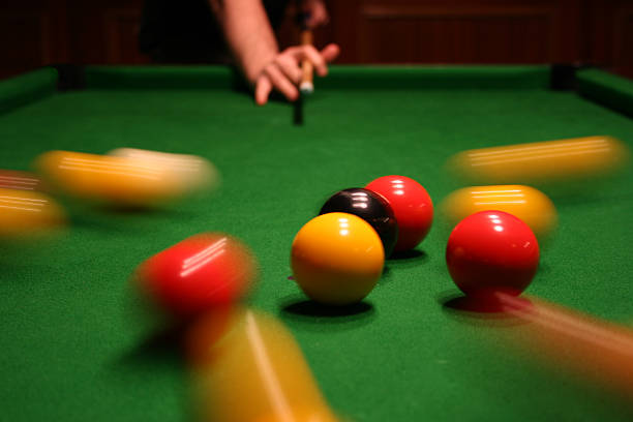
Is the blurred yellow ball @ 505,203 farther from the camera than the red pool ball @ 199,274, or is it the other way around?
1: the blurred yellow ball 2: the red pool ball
1: the blurred yellow ball
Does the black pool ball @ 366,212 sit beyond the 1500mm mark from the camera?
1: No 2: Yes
1: No
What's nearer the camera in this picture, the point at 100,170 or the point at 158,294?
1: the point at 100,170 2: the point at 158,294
2: the point at 158,294
